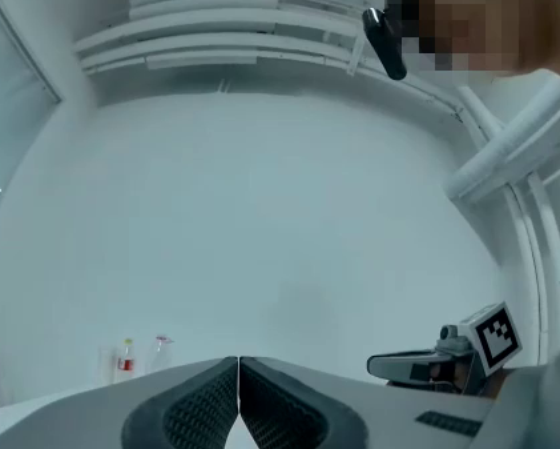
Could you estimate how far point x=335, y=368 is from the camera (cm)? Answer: 69.8 cm, roughly.
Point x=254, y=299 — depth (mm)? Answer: The camera is 772 mm from point x=254, y=299.
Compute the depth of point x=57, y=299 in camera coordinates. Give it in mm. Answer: Estimated at 568 mm.
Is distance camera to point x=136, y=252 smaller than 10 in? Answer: Nope.
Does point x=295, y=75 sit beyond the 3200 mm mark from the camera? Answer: Nope.
